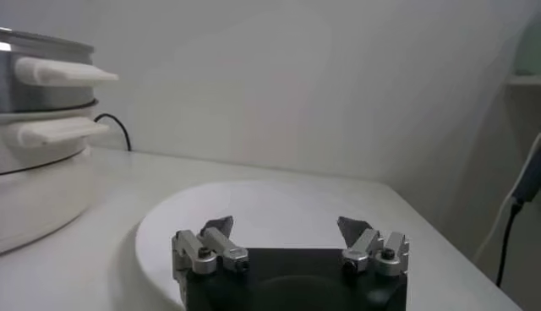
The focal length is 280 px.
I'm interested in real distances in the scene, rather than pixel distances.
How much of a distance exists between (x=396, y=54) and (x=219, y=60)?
0.39 m

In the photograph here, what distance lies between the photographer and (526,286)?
73.9cm

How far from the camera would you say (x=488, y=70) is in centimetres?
60.7

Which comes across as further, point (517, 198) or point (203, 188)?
point (517, 198)

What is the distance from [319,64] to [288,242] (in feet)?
1.33

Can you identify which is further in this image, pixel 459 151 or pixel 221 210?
pixel 459 151

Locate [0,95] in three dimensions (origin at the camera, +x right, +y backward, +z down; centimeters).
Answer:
(-24.6, -24.8, -5.5)

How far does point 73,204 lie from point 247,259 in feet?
1.01

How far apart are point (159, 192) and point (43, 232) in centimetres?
17.7

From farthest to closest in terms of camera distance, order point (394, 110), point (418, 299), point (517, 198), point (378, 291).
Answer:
point (394, 110) > point (517, 198) > point (418, 299) > point (378, 291)

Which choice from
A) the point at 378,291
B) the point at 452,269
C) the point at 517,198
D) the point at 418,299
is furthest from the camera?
the point at 517,198

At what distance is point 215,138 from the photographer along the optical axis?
0.66 m

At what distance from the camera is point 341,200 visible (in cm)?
53.5

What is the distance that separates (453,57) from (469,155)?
23.6 centimetres

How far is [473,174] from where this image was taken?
675mm

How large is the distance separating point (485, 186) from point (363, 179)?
309 mm

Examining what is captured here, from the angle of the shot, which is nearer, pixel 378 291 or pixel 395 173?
pixel 378 291

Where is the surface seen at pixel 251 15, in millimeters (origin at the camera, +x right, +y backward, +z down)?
(-47, -583, -298)

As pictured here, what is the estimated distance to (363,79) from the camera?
614mm

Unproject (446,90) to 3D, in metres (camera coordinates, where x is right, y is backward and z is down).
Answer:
(0.391, -0.620, -0.148)

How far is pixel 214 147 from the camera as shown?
66.1 centimetres

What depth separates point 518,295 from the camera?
2.449ft

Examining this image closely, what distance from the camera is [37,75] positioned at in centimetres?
25.8
